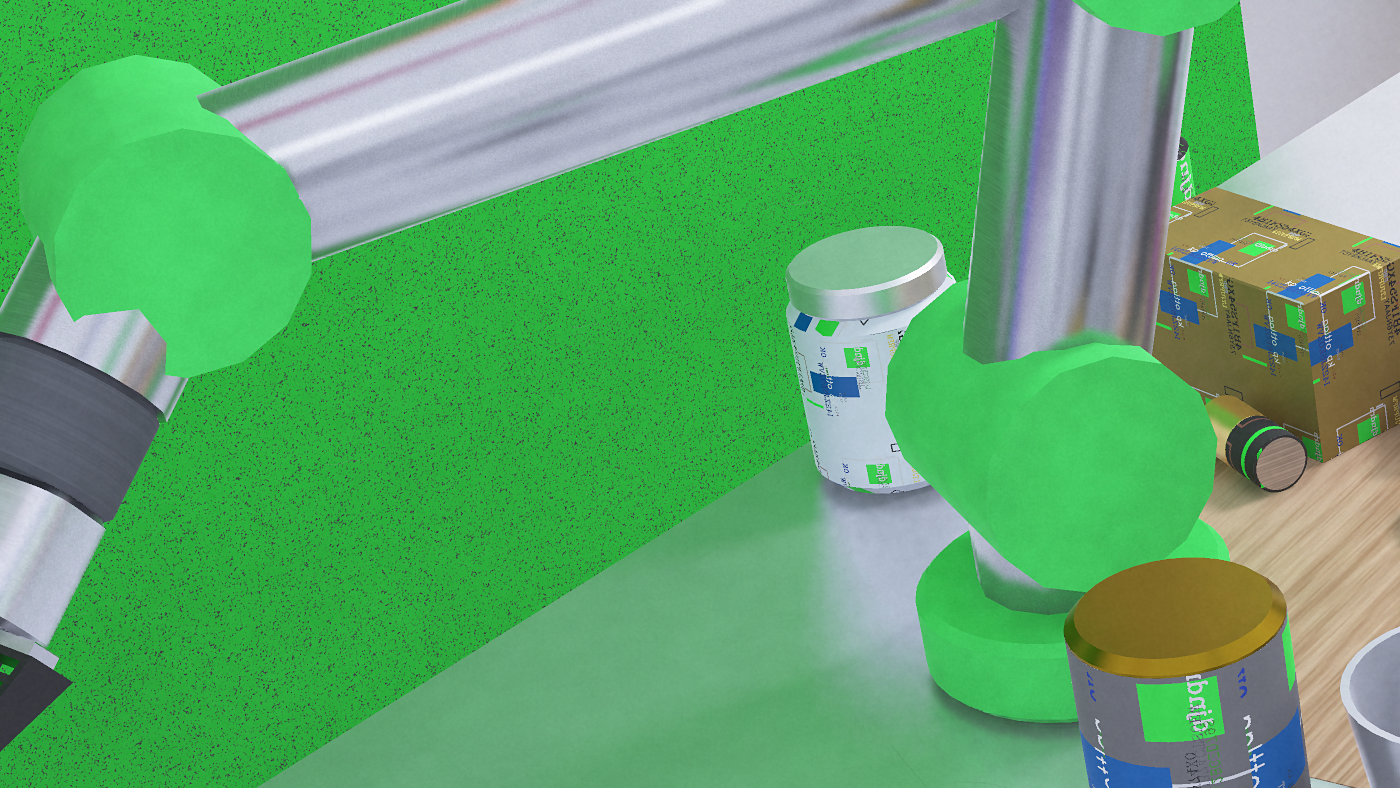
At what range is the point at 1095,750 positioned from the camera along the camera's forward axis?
109.2 centimetres

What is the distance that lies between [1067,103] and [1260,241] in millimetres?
273

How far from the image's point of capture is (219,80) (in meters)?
1.426

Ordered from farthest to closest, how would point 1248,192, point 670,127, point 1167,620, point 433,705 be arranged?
point 1248,192 → point 433,705 → point 670,127 → point 1167,620

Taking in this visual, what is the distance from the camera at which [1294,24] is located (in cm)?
416.4

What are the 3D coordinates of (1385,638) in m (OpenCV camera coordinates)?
(0.230, 0.082, 1.099)

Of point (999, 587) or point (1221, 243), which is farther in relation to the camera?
point (1221, 243)

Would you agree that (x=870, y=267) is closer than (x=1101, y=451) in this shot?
No

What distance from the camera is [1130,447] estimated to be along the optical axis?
1.207 metres

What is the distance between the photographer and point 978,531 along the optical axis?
122.8 centimetres

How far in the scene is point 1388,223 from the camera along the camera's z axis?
1597 millimetres

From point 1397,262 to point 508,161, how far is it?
414 millimetres

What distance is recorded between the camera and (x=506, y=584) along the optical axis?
1597mm

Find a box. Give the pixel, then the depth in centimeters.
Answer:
(1283, 318), 137.2 centimeters

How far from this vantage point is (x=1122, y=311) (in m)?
1.205

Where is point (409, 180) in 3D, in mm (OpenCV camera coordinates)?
(-105, -77, 1181)

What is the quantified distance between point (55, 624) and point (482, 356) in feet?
1.368

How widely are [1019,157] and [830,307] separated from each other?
0.228 metres
